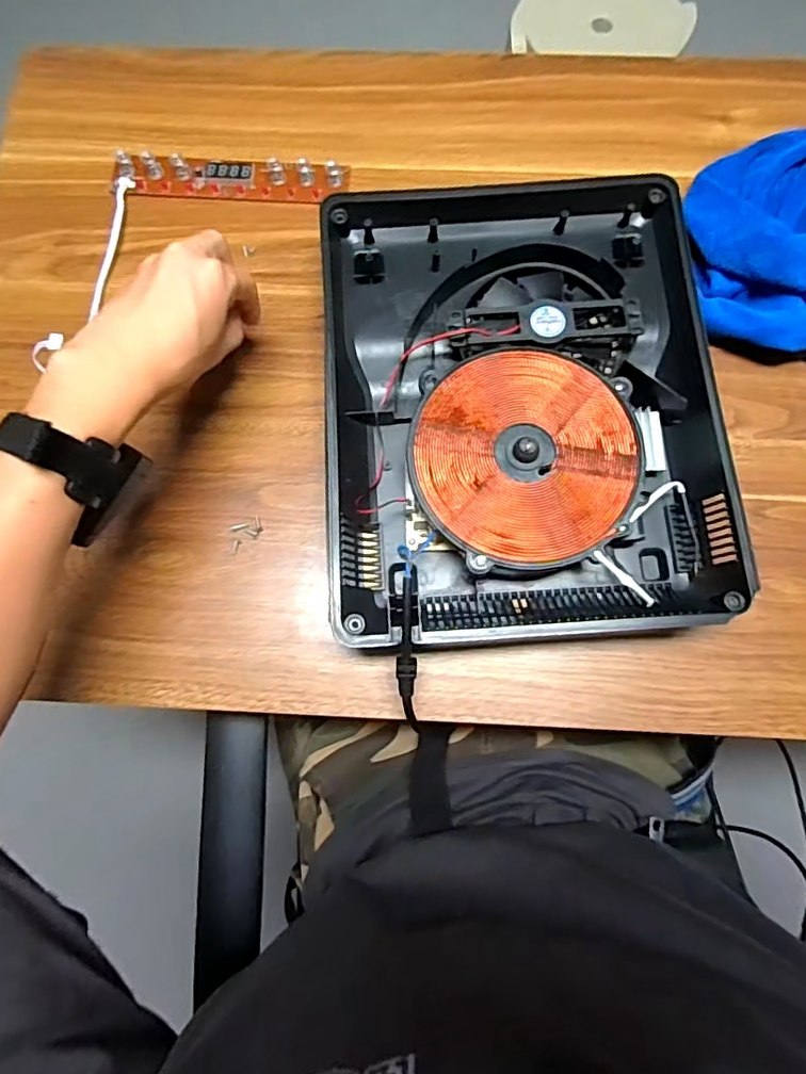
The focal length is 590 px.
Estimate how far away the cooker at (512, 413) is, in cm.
43.9
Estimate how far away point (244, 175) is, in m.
0.504
